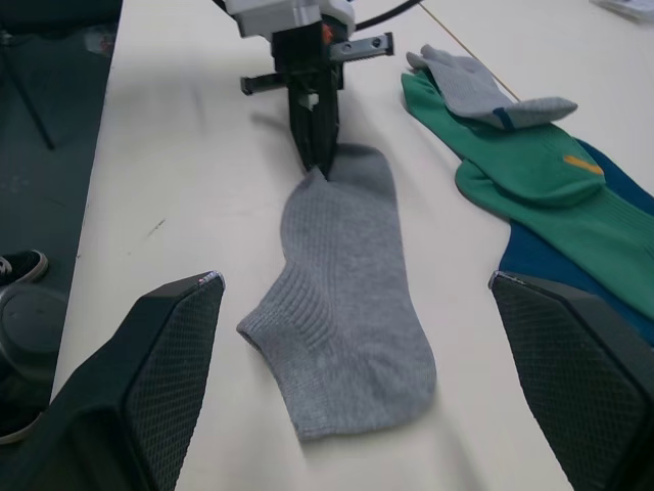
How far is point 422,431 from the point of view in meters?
0.183

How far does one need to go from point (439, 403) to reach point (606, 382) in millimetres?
141

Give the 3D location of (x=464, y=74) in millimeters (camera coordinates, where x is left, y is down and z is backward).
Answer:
(-146, -180, -417)

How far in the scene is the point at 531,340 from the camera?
0.279ft

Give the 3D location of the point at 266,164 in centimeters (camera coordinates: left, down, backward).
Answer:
(4.4, -5.9, -29.5)

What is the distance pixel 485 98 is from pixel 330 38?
0.635ft

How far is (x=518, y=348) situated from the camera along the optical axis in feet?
0.301

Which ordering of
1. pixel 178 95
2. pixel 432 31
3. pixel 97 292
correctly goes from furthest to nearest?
pixel 432 31 > pixel 178 95 > pixel 97 292

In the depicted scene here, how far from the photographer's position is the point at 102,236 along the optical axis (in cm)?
23.6

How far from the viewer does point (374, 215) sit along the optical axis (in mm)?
270

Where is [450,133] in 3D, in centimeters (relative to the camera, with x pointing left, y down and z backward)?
(-11.0, -9.8, -35.2)

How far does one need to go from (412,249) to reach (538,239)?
0.309 ft

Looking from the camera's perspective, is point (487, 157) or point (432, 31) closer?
point (487, 157)

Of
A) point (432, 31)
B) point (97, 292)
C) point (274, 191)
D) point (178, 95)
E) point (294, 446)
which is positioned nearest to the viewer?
point (294, 446)

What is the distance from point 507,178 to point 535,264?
0.254 ft

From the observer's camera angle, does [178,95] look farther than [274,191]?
Yes

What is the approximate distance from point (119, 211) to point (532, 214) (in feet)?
0.926

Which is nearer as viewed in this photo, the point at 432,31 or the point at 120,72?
the point at 120,72

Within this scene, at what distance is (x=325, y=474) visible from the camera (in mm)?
166

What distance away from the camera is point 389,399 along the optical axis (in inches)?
7.34

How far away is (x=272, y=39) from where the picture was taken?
0.266 meters

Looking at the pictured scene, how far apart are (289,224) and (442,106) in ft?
0.724

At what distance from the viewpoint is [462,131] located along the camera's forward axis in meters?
0.350
